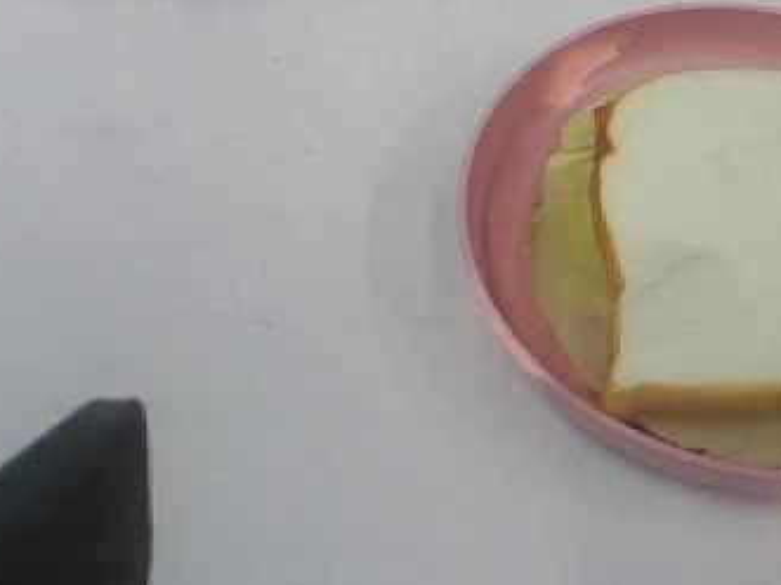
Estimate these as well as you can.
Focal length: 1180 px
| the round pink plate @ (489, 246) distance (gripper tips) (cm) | 30.5 |
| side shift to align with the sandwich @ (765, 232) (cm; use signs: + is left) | -9.4 |
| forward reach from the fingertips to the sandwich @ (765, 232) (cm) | 24.9 |
